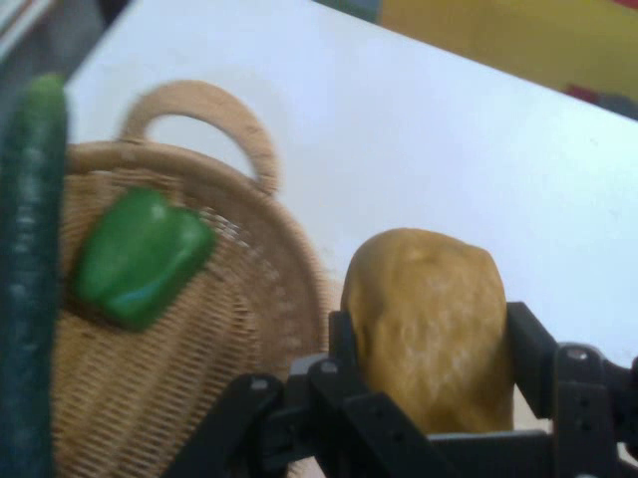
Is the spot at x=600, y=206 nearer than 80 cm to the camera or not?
yes
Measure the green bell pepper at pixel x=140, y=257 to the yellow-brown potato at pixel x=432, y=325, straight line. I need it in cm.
approximately 24.6 cm
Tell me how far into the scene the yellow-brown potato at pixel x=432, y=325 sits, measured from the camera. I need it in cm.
approximately 16.4 cm
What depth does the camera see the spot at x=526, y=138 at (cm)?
approximately 50.2 cm
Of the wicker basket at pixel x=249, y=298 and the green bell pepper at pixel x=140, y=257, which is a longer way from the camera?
the wicker basket
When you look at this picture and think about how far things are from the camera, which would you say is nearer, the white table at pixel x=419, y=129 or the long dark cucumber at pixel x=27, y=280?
the long dark cucumber
